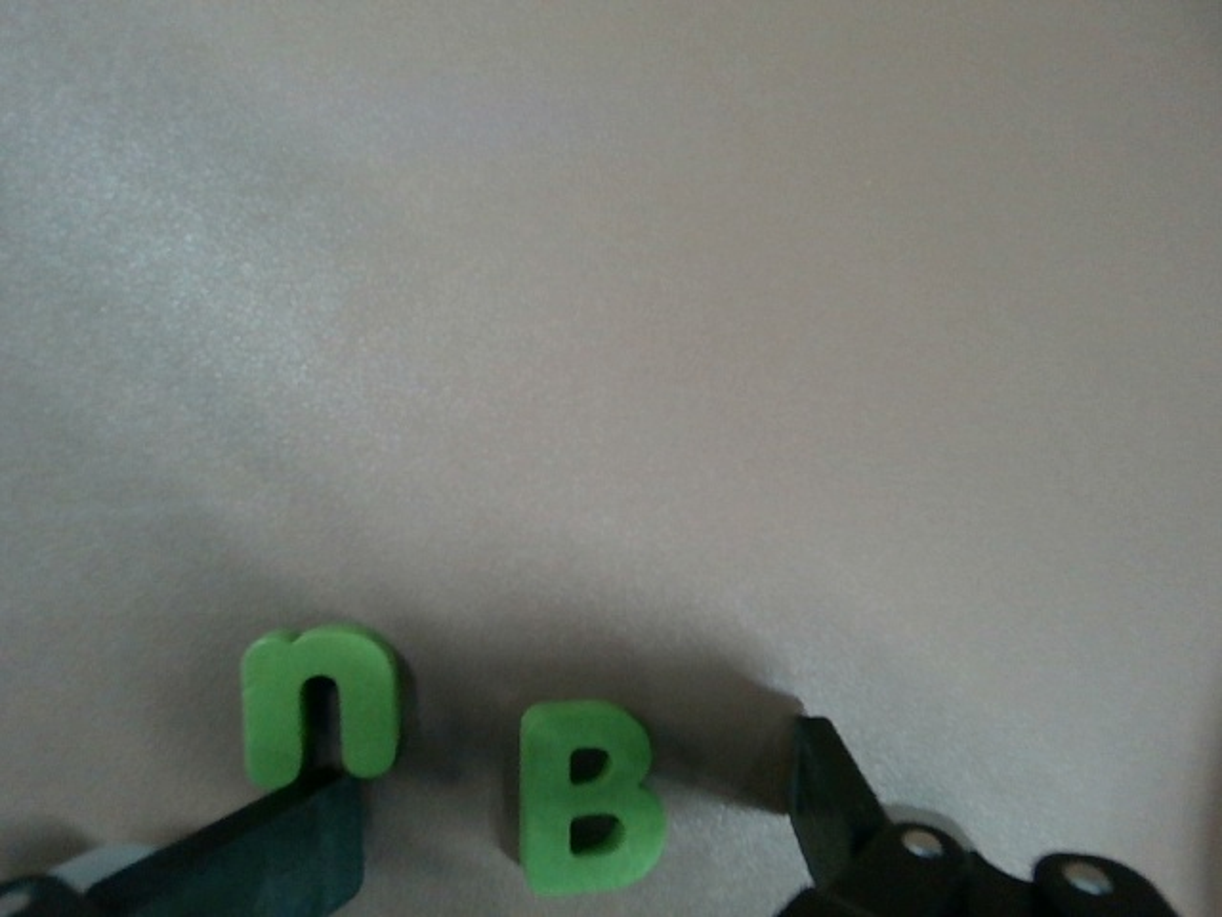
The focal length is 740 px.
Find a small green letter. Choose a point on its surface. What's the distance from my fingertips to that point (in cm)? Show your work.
Where the fingertips would meet: pixel (570, 746), depth ≈ 16.4 cm
Small green letter: pixel (569, 736), depth ≈ 13.1 cm
Forward = object depth − fingertip depth = 13.1 − 16.4 = -3.3 cm
Right of the fingertips ≈ 0.2 cm
Down from the fingertips ≈ -1.4 cm
Total distance = √(forward² + right² + down²) = √((-3.3)² + 0.2² + (-1.4)²) = 3.6 cm
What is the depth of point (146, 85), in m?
0.126
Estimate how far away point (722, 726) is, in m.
0.145
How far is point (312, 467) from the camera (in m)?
0.130
